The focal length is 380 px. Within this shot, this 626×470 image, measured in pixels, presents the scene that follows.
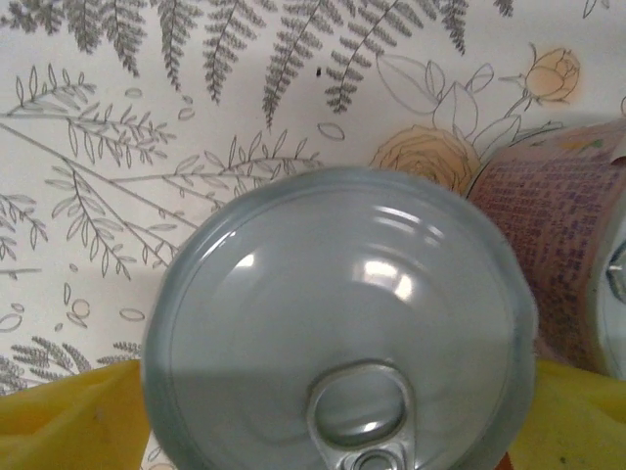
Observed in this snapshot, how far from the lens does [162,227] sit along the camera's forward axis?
0.406 feet

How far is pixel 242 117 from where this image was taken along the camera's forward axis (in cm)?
12.1

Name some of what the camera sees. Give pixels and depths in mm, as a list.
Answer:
- pink-labelled can (562, 264): 80 mm

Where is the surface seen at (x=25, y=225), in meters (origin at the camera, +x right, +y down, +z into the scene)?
(-0.093, -0.003, 0.120)

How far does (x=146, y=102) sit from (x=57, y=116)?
1.08 inches

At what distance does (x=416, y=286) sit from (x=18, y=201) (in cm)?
12.4

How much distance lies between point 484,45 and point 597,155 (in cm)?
5.9

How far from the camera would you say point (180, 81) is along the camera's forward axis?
118 millimetres

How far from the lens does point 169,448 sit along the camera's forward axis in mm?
72

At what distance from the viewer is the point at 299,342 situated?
2.83 inches

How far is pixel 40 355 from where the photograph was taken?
12.7 cm

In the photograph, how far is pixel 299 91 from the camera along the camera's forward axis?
0.12 meters

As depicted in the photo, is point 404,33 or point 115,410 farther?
point 404,33

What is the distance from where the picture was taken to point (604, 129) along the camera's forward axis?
0.09 meters

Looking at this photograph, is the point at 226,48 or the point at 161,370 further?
the point at 226,48

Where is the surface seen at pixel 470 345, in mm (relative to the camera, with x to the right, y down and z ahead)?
(30, 21, 73)

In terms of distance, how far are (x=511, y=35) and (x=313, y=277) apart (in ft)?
0.36
